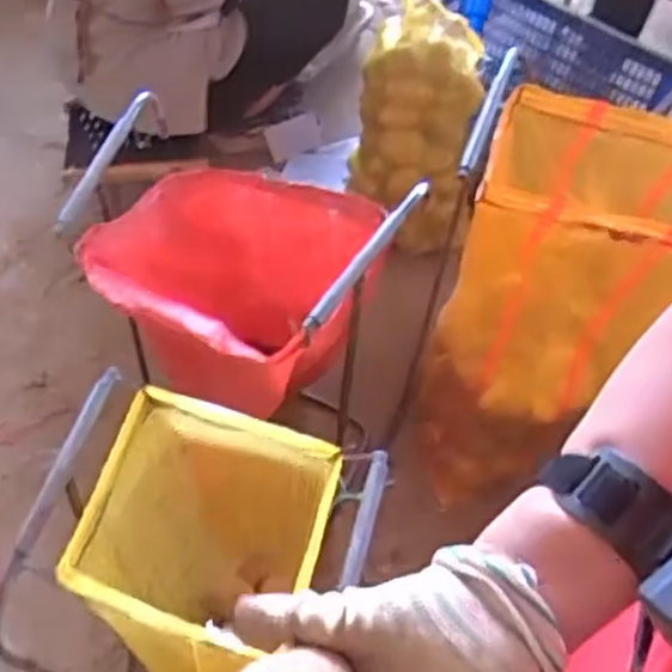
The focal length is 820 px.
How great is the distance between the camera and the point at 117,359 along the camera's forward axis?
56.81 inches

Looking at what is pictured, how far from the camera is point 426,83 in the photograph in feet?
4.482

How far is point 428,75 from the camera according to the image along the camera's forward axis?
136.3 centimetres

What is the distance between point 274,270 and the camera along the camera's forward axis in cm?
108.0

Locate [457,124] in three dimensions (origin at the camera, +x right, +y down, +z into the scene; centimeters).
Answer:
(20.6, -36.3, 140.9)

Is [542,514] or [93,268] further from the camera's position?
[93,268]

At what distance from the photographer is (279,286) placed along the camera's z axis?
1100 mm

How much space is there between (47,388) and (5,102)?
62.5 centimetres

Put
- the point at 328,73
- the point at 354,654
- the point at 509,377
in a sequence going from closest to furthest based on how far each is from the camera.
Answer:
the point at 354,654
the point at 509,377
the point at 328,73

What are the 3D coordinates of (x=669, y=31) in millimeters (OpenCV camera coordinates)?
(724, -667, 1816)

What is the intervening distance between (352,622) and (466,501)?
987 mm

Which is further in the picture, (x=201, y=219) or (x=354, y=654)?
(x=201, y=219)

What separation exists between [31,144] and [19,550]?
4.070 feet

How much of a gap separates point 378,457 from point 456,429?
0.661 m

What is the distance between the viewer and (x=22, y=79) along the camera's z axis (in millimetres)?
1635

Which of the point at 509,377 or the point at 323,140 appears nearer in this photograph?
the point at 509,377

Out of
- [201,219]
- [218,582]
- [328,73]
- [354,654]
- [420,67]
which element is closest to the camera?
[354,654]

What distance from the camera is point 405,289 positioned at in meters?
1.542

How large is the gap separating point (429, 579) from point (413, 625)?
0.023 meters

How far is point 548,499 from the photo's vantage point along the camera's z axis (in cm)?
40.7

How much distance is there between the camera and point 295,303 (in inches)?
44.49

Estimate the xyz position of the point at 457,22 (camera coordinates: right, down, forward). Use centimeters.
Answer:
(20.5, -53.4, 138.3)

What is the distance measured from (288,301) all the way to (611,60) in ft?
2.960
